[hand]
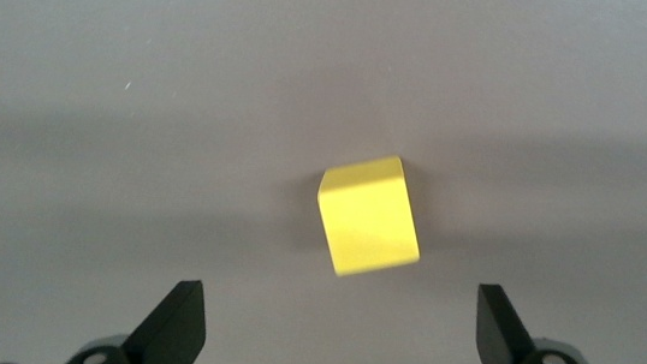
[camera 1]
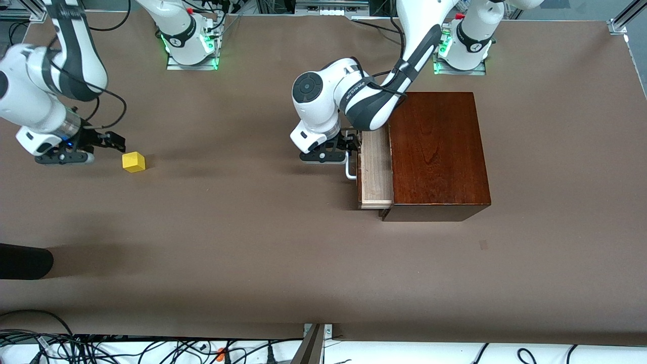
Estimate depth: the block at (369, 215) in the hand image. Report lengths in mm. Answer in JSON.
{"estimate_mm": 260}

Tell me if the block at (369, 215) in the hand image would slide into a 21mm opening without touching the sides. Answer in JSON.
{"estimate": false}

